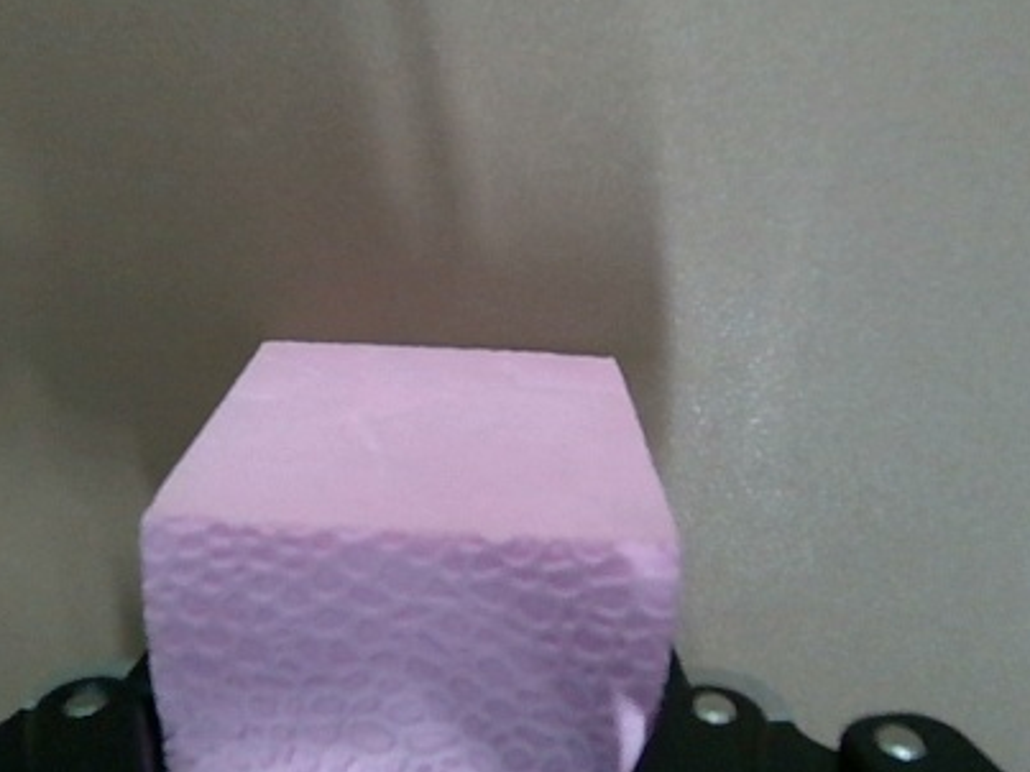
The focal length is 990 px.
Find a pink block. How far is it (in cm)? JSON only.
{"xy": [410, 548], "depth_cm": 10.7}
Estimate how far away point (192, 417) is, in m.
0.168
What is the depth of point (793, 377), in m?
0.166
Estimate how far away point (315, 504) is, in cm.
11.0
